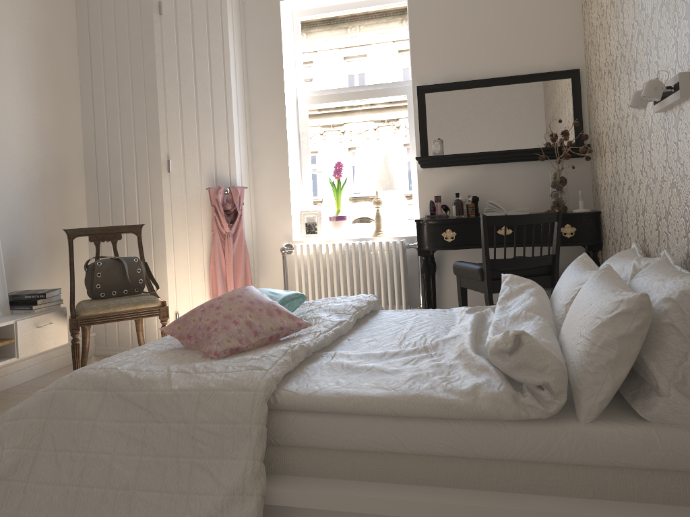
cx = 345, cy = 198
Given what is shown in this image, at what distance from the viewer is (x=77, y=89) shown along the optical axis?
4.10 metres

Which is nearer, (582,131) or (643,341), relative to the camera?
(643,341)

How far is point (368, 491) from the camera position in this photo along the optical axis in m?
1.40

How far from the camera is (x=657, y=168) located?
2.06m

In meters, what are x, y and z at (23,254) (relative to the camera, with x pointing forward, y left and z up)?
(3.57, 1.93, -0.34)

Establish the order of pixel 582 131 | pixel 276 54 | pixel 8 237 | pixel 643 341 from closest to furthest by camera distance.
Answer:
pixel 643 341 → pixel 8 237 → pixel 582 131 → pixel 276 54

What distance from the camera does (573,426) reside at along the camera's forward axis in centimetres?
134

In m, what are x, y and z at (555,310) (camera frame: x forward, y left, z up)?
(2.05, -0.73, -0.39)

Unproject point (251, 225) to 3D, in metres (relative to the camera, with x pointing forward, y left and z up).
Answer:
(4.39, 0.69, -0.20)

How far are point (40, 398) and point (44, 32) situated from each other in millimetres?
2901

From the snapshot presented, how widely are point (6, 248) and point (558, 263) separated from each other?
10.2 feet

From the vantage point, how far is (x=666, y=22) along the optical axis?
1.85 m

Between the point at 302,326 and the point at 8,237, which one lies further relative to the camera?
the point at 8,237

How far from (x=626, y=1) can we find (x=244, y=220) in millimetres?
2813

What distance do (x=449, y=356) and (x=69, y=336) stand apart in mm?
3051

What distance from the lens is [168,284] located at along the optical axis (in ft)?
13.0

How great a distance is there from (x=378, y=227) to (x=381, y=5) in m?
1.67

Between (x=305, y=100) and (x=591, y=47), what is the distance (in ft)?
6.86

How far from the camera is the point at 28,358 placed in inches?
140

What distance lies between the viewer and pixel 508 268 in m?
3.04

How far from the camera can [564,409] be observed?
143 centimetres

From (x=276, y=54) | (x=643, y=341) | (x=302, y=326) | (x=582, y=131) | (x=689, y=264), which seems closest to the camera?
(x=643, y=341)

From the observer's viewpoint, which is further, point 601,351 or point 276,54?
point 276,54
